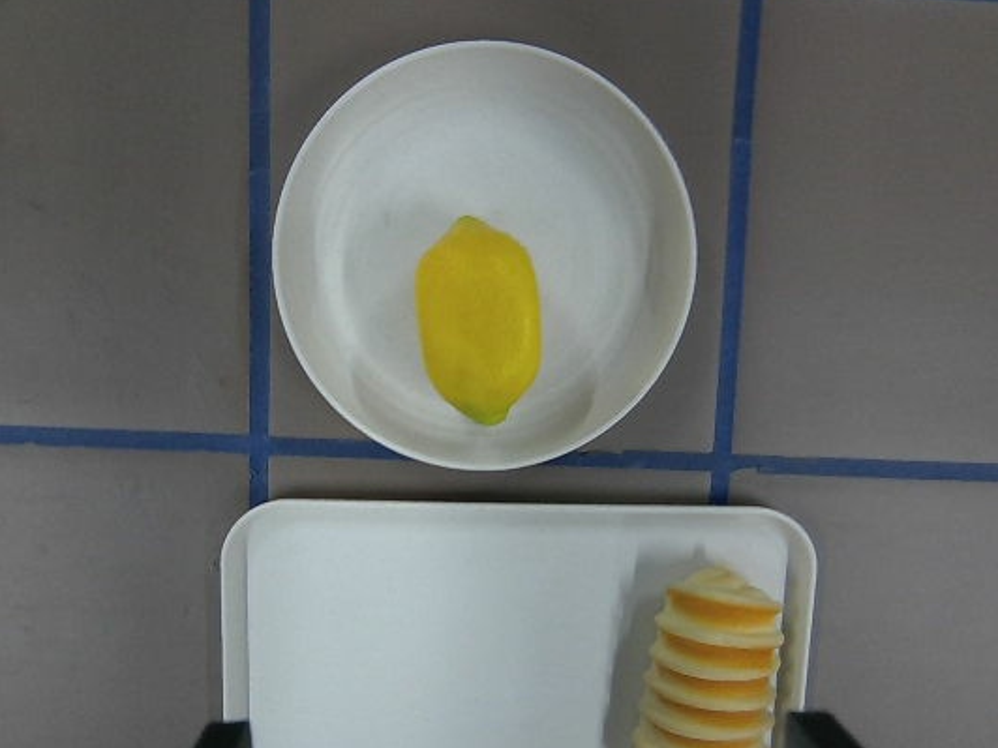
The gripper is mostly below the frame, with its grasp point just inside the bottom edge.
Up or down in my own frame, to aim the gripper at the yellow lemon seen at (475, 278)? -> Up
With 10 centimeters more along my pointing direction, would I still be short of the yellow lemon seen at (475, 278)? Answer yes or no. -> Yes
